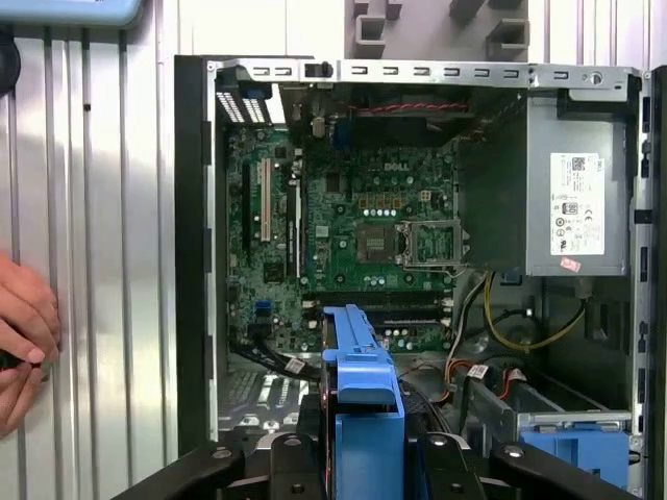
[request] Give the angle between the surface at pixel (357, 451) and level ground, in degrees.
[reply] 5
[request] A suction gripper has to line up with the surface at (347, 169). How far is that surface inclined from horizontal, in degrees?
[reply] 0
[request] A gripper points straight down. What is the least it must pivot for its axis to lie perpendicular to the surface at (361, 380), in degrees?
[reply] 76
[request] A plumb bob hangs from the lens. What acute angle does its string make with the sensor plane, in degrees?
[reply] 87
